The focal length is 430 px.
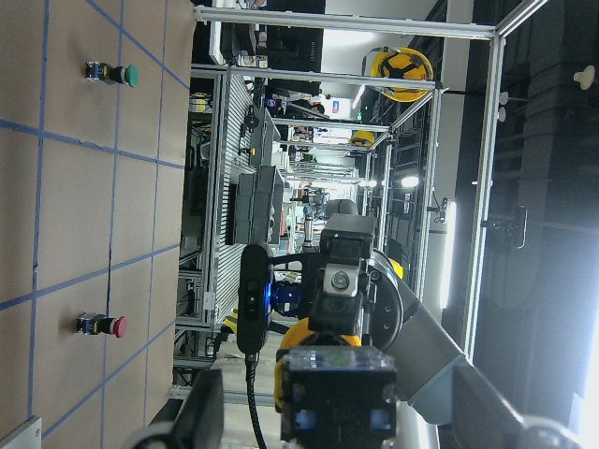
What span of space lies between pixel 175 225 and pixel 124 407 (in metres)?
0.51

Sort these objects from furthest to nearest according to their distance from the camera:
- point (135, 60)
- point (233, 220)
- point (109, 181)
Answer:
1. point (233, 220)
2. point (135, 60)
3. point (109, 181)

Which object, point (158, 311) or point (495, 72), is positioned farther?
point (495, 72)

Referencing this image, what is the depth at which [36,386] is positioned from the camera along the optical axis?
2.197ft

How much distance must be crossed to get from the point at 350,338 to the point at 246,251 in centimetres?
12.7

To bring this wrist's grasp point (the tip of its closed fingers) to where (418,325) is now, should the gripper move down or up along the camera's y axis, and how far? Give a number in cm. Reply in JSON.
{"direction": "down", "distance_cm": 4.0}

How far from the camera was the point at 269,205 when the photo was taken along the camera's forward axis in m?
2.22

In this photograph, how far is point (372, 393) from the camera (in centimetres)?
19.9

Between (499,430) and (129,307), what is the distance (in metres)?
1.00

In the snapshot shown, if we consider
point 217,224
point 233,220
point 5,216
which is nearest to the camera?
point 5,216

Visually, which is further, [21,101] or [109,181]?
[109,181]

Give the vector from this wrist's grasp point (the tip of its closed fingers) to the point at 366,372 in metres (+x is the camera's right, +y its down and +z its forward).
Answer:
(0.017, 0.010, 0.039)

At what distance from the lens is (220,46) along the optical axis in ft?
6.74

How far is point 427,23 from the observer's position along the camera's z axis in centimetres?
140.5

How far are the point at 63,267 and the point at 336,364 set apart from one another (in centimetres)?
65.8

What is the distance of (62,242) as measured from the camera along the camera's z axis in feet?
2.33

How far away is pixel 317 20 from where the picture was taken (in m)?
1.38

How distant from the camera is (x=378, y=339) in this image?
31.0cm

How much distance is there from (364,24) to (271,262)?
128.1 cm

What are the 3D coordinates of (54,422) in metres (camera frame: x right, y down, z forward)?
(-0.419, 0.332, 0.732)

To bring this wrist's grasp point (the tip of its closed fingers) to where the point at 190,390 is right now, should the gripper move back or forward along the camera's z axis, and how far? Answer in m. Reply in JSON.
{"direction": "back", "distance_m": 0.028}

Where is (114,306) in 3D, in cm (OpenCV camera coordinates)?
(-40.1, 17.1, 92.8)

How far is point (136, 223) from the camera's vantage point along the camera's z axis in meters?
1.01

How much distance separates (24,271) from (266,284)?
1.541 feet

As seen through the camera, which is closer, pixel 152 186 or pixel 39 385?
pixel 39 385

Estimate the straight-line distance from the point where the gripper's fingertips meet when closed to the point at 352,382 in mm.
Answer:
43

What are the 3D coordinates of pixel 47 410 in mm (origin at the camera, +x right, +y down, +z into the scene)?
(-417, 301, 707)
